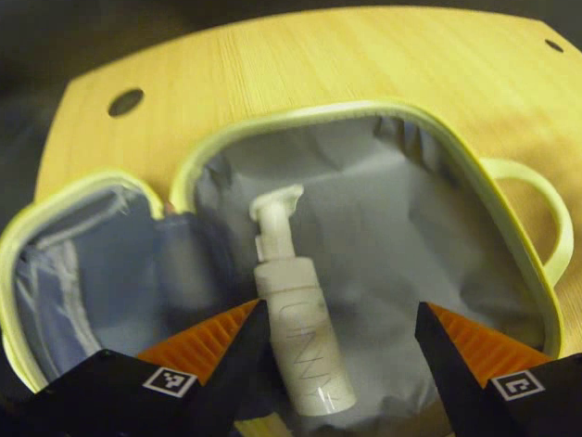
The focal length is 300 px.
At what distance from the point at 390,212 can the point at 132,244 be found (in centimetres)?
24.3

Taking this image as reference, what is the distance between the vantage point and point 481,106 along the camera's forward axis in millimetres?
346

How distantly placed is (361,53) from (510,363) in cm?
48.0

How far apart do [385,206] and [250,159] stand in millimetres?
134

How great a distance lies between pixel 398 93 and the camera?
360 mm

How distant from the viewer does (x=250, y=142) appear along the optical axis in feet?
0.804

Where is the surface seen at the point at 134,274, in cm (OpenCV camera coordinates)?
(-14.5, 5.9, 24.2)

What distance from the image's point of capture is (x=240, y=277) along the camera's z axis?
0.245 meters

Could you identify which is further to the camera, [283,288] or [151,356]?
[283,288]

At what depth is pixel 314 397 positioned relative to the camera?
16.9cm

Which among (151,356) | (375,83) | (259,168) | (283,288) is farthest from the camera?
(375,83)

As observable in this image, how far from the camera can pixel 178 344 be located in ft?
0.369

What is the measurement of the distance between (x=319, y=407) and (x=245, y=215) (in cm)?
19.1

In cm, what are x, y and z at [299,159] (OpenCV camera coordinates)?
(0.7, -6.1, 26.5)

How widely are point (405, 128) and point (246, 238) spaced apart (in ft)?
0.603

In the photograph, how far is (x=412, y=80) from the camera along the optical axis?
36.8cm

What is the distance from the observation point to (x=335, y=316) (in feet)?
0.776

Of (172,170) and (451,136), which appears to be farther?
(172,170)

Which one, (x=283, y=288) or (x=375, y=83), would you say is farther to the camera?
(x=375, y=83)

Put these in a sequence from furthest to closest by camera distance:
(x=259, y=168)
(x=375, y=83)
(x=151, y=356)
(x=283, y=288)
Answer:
1. (x=375, y=83)
2. (x=259, y=168)
3. (x=283, y=288)
4. (x=151, y=356)

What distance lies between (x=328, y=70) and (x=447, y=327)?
0.404 meters

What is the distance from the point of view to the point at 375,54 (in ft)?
1.281

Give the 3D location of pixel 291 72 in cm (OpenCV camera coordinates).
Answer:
(-0.7, -23.8, 38.4)
